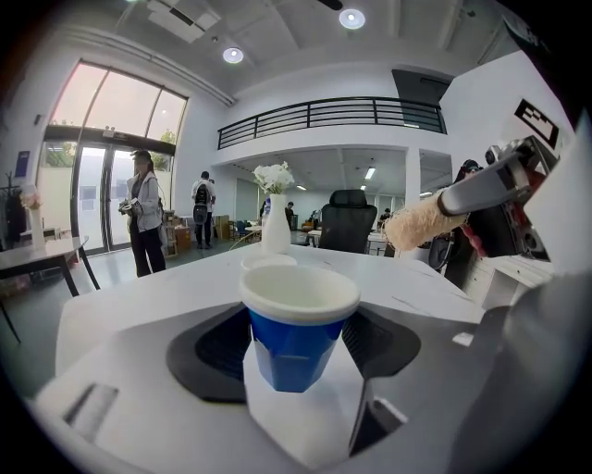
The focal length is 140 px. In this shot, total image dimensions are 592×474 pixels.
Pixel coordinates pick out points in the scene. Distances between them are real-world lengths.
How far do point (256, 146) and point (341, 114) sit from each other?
85.61 inches

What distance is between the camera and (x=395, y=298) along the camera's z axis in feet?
0.744

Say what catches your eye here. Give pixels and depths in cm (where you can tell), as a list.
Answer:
- brush (421,222): 10.2 cm
- blue cup (298,336)

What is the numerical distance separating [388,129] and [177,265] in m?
4.581

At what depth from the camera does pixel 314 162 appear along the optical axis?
4047 mm

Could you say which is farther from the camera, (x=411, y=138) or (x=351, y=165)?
(x=351, y=165)

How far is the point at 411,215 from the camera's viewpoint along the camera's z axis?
107 millimetres

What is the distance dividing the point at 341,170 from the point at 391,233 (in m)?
4.864

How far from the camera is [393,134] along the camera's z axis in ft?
6.652

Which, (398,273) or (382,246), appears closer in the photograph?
(398,273)

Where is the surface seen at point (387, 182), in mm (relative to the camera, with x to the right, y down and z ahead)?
(3485, -1938, 4532)

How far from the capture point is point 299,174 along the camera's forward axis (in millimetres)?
5113

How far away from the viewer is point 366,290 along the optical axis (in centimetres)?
26.5

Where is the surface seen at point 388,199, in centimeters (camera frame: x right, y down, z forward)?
(367.8, -135.4, 476.5)

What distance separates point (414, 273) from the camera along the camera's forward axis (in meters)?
0.332

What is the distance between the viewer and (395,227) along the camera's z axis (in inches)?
4.56

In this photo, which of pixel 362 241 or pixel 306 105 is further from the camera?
pixel 306 105

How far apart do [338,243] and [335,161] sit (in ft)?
11.421
